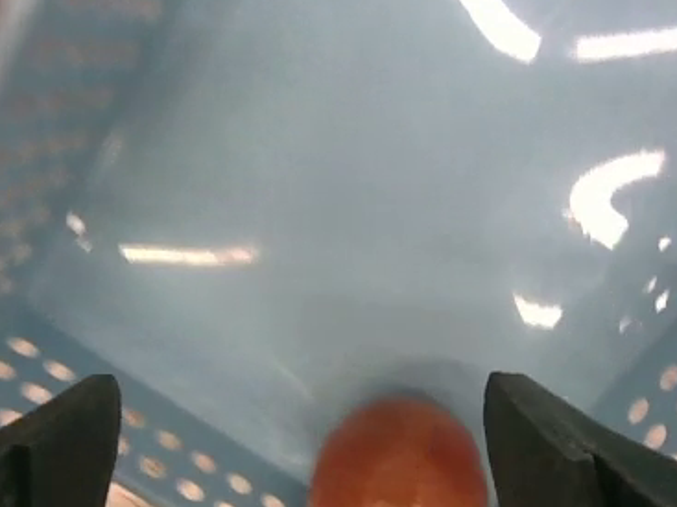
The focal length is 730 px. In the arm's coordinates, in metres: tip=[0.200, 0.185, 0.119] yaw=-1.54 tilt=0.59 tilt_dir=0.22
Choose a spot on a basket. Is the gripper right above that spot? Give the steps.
Basket: at (325, 131)
Where the gripper would land: (347, 260)
Offset right in the picture ≈ -0.007 m
Offset up in the picture ≈ 0.043 m
Picture right, in the arm's axes = (cos(yaw), sin(yaw)) = (cos(-1.54), sin(-1.54)) = (0.031, -1.000)
Picture up, in the arm's axes = (-sin(yaw), cos(yaw)) = (1.000, 0.031)
Move = offset right × picture right + offset up × picture up = -0.007 × (0.031, -1.000) + 0.043 × (1.000, 0.031) = (0.043, 0.008) m
New position = tip + move = (0.200, 0.185) + (0.043, 0.008) = (0.243, 0.193) m
Length of the move = √(0.043² + 0.008²) = 0.044 m
Lined up (within 0.02 m)? 0.044 ≥ 0.02, so no
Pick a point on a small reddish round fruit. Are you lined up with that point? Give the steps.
Small reddish round fruit: at (399, 487)
Where the gripper would land: (347, 260)
Offset right in the picture ≈ 0.020 m
Offset up in the picture ≈ -0.063 m
Picture right, in the arm's axes = (cos(yaw), sin(yaw)) = (cos(-1.54), sin(-1.54)) = (0.031, -1.000)
Picture up, in the arm's axes = (-sin(yaw), cos(yaw)) = (1.000, 0.031)
Move = offset right × picture right + offset up × picture up = 0.020 × (0.031, -1.000) + (-0.063) × (1.000, 0.031) = (-0.062, -0.022) m
New position = tip + move = (0.200, 0.185) + (-0.062, -0.022) = (0.138, 0.163) m
Length of the move = √((-0.062)² + (-0.022)²) = 0.066 m
Lined up (within 0.02 m)? 0.066 ≥ 0.02, so no
